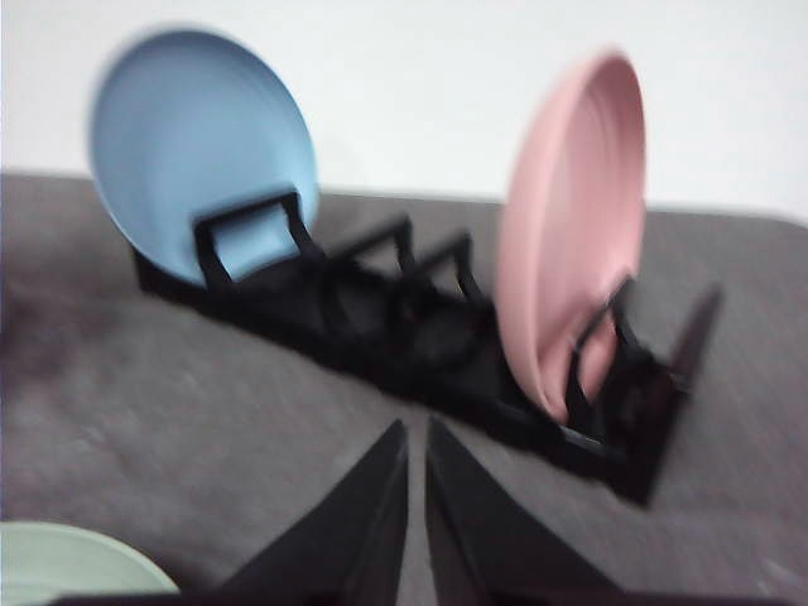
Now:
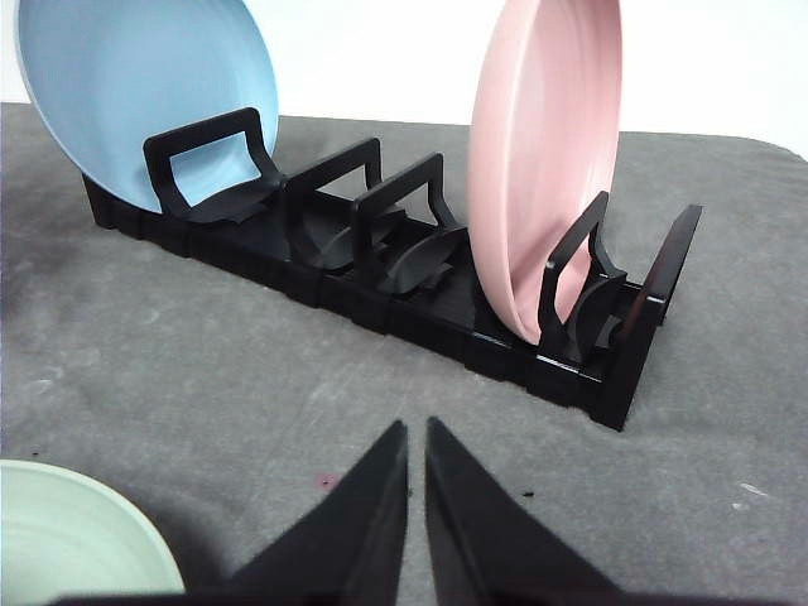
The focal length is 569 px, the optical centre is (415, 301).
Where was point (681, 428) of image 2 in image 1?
[709, 508]
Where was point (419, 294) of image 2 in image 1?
[447, 367]
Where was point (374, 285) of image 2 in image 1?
[403, 356]
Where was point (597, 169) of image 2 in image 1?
[622, 250]
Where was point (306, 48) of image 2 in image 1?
[341, 130]
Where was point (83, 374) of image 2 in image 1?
[120, 436]
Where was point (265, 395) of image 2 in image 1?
[292, 462]
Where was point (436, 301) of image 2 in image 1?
[461, 371]
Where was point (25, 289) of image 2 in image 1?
[71, 352]
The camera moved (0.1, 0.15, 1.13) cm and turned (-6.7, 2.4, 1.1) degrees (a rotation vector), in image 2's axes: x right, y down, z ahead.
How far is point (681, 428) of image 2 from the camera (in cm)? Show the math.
In image 1: (709, 508)
Lens distortion: small
Corrected for the turn = (709, 508) rotated by (6.7, -2.4, -1.1) degrees = (673, 427)
Parallax in x = 673 - 681 = -8 px, too small to triangulate
Depth ≈ 29.0 cm
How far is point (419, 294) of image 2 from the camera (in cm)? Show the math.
In image 1: (447, 367)
Lens distortion: small
Corrected for the turn = (447, 367) rotated by (6.7, -2.4, -1.1) degrees = (424, 300)
Parallax in y = 300 - 294 = 6 px, too small to triangulate
Depth ≈ 36.2 cm
